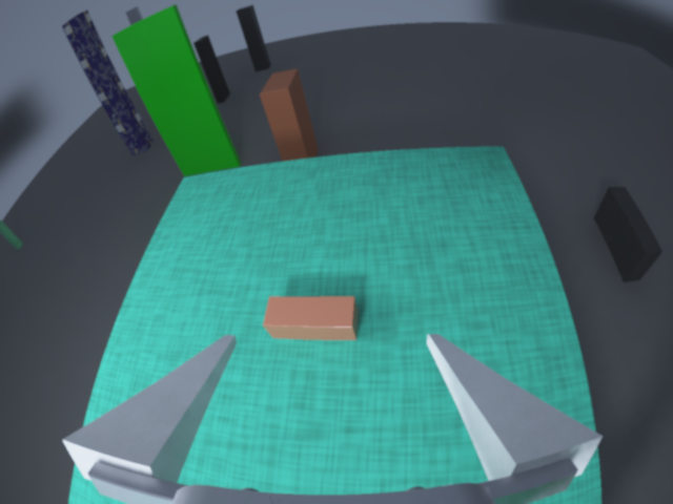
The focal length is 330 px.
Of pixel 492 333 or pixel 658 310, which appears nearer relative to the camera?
pixel 492 333

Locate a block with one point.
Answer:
(312, 318)

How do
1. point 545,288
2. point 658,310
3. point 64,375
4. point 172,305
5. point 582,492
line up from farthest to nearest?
point 64,375
point 658,310
point 172,305
point 545,288
point 582,492

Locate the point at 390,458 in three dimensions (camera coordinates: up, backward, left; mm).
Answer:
(-206, -284, -54)

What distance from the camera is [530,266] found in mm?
388

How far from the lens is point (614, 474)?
24.43 inches

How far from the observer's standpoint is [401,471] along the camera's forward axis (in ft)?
0.895

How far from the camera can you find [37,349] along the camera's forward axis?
132.5 centimetres

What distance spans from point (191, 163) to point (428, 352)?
1991 mm

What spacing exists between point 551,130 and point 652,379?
1575 millimetres

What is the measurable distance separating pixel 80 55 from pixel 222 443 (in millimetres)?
2846

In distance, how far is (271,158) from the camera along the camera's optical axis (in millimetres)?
1933

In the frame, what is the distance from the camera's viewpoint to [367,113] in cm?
208.1

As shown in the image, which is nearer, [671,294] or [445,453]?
[445,453]

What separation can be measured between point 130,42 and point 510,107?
2.371 meters

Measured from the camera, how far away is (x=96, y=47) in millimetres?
1679

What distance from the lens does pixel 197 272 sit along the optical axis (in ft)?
1.584

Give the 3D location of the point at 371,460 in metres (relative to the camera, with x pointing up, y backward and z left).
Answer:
(-0.209, -0.286, -0.035)
